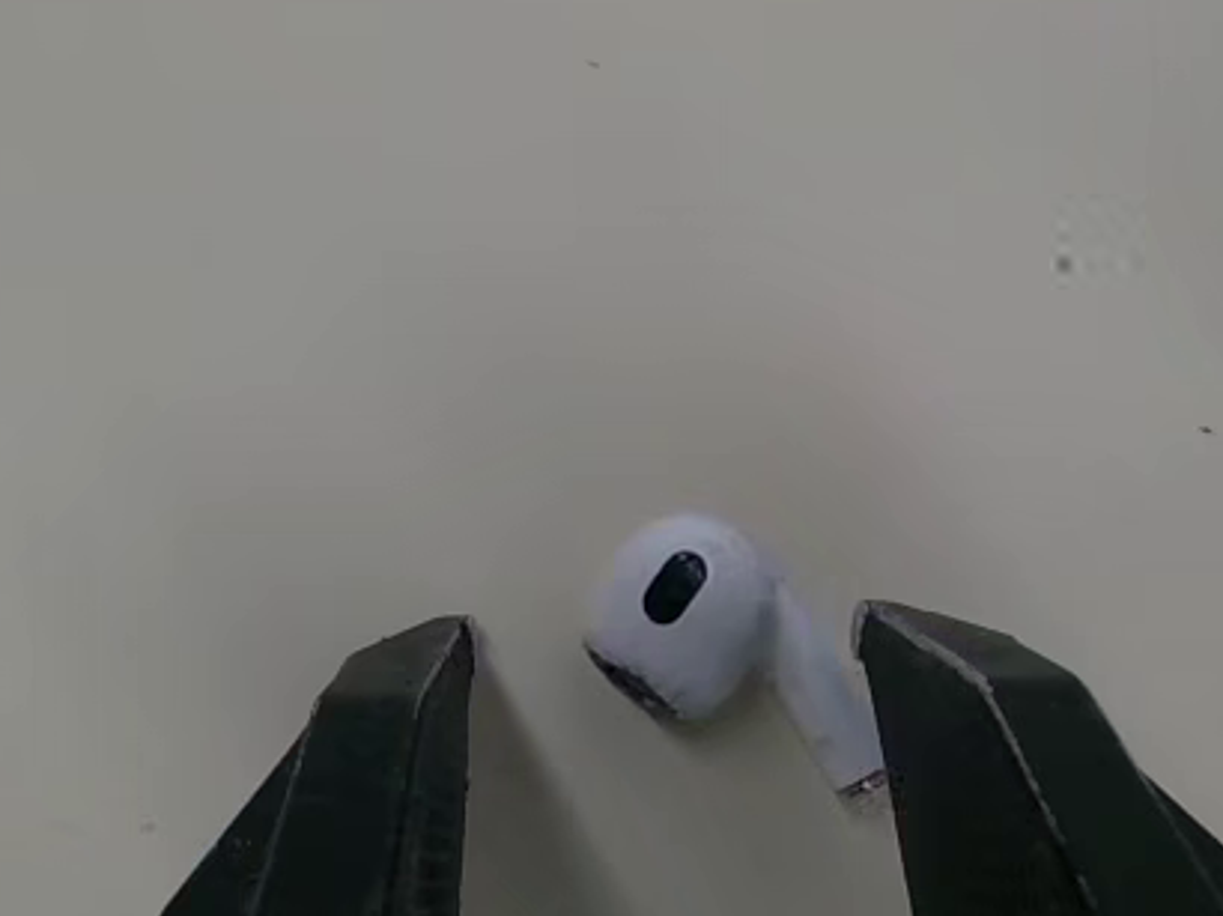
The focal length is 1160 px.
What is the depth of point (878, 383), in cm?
11.6
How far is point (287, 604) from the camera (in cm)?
10.1
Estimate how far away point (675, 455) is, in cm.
11.0
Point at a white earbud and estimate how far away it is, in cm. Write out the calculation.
Location: (696, 616)
Edge pixels: (619, 549), (862, 792)
Apparent size = √((862 - 619)² + (792 - 549)²) = 344 px
Actual size ≈ 3.1 cm
Distance from the camera = focal length × actual size / apparent size = 1160 × 3.1 / 344 = 10.5 cm
